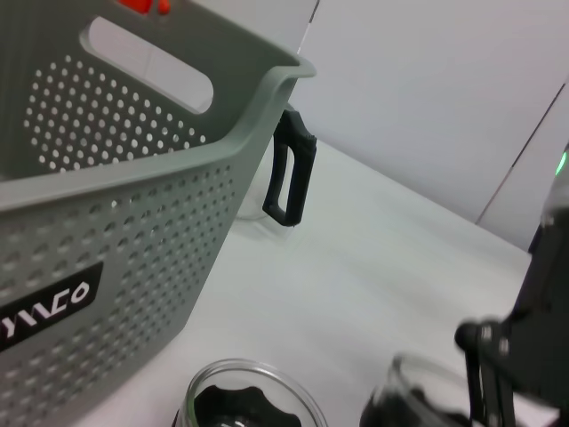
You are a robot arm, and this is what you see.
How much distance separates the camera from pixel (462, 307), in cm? Estimated at 57 cm.
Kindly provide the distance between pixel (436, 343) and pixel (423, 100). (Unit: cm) It comes to 48 cm.
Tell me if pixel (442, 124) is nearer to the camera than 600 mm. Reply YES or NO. NO.
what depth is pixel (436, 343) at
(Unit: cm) I'd say 49 cm.
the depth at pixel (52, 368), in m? The depth is 0.22 m.
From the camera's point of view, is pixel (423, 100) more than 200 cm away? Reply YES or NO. NO.
